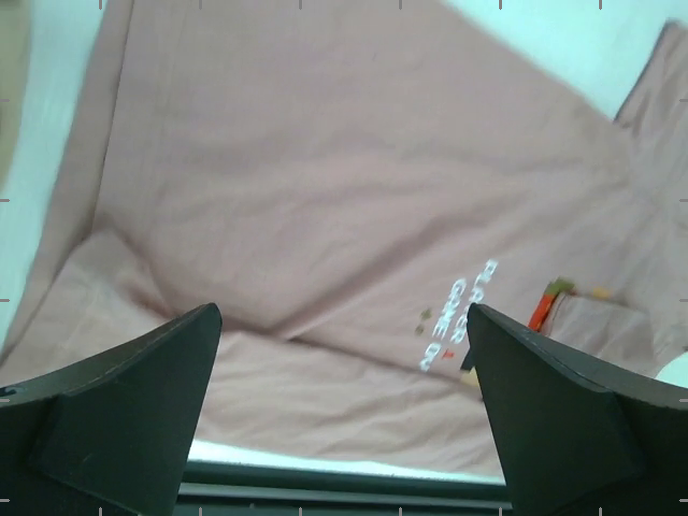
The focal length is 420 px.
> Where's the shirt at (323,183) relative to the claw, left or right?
Left
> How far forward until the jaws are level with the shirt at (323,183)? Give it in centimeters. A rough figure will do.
15 cm
